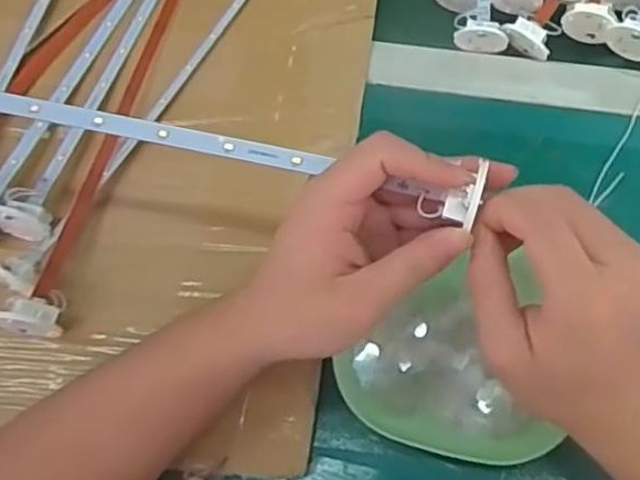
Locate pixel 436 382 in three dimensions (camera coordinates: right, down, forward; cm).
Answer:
(6.9, 8.1, 42.1)

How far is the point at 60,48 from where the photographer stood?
0.576 metres

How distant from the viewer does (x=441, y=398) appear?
418 mm

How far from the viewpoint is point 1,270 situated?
1.555 ft

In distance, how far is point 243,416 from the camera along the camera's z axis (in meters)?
0.436

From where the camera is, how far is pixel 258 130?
51.4 centimetres

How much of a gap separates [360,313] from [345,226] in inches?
1.55

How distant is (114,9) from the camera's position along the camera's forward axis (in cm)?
58.0

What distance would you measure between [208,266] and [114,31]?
0.223m

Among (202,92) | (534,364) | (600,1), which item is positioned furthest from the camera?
(202,92)

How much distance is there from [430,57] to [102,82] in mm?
251

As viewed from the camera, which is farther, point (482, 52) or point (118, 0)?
point (118, 0)

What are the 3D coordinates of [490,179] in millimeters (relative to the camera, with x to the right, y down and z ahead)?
(83, -29, 333)

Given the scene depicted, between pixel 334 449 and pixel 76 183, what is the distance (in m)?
0.257

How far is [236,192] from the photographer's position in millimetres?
551

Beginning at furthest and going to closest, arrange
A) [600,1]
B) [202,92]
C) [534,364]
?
[202,92] → [600,1] → [534,364]

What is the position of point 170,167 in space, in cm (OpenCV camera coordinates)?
(-10.7, -5.5, 53.2)

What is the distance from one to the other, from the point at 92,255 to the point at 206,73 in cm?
15.6

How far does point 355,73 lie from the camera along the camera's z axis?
1.689ft

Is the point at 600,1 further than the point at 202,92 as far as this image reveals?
No

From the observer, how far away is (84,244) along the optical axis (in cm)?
50.0

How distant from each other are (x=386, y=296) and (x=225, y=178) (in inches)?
10.08
